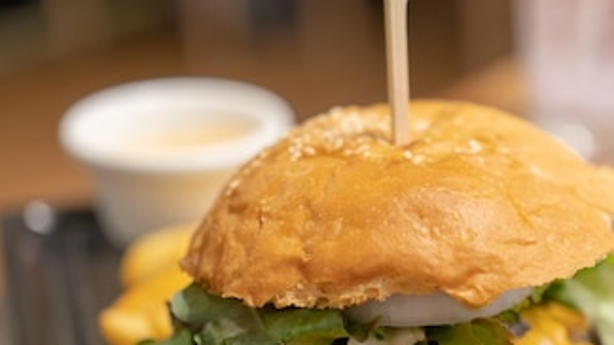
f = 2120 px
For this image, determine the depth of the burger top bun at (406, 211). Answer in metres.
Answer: 0.488 m
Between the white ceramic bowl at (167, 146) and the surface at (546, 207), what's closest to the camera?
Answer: the surface at (546, 207)
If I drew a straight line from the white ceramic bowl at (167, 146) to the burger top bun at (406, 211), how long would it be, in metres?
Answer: 0.247 m
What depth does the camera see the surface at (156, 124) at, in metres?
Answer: 0.734 m
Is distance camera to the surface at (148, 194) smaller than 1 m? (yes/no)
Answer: yes
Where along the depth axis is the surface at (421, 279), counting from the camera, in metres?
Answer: 0.480 m
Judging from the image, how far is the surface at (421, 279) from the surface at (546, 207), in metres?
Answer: 0.038 m
